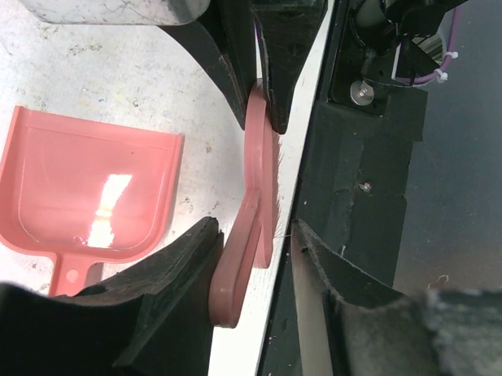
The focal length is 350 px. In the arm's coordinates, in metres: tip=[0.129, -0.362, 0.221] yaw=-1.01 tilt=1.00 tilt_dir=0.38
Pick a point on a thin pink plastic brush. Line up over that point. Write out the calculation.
Thin pink plastic brush: at (247, 249)
Where the gripper would land: (253, 224)
Gap right in the picture: about -0.004 m
Gap up in the picture: about -0.009 m
Picture right, in the arm's axes = (cos(yaw), sin(yaw)) = (cos(-1.01), sin(-1.01)) = (0.532, -0.847)
Picture up, in the arm's axes = (-sin(yaw), cos(yaw)) = (0.847, 0.532)
Move = gap right * picture right + gap up * picture up = -0.004 * (0.532, -0.847) + (-0.009) * (0.847, 0.532) = (-0.010, -0.001) m
Goal = tip + move = (0.129, -0.362) + (-0.010, -0.001) = (0.119, -0.363) m
Distance to move = sqrt((-0.010)^2 + (-0.001)^2) = 0.010 m
Lined up before the move (within 0.02 m)? 0.010 < 0.02, so yes
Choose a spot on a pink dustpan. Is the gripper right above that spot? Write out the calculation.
Pink dustpan: at (87, 180)
Where the gripper would land: (253, 224)
Gap right in the picture: about -0.110 m
Gap up in the picture: about 0.035 m
Picture right, in the arm's axes = (cos(yaw), sin(yaw)) = (cos(-1.01), sin(-1.01)) = (0.532, -0.847)
Picture up, in the arm's axes = (-sin(yaw), cos(yaw)) = (0.847, 0.532)
Move = gap right * picture right + gap up * picture up = -0.110 * (0.532, -0.847) + 0.035 * (0.847, 0.532) = (-0.029, 0.112) m
Goal = tip + move = (0.129, -0.362) + (-0.029, 0.112) = (0.100, -0.250) m
Distance to move = sqrt((-0.029)^2 + 0.112^2) = 0.116 m
Lined up (within 0.02 m)? 0.116 >= 0.02, so no
